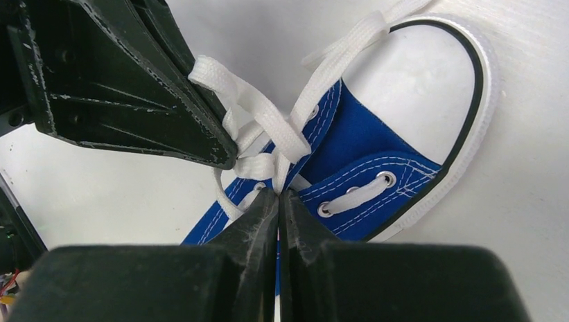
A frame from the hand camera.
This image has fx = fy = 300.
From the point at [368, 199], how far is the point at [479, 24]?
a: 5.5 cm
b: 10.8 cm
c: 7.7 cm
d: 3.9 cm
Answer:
b
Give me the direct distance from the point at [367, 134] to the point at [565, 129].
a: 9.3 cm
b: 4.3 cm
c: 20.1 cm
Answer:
a
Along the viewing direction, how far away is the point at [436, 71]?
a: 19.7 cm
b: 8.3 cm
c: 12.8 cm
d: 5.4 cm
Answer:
c
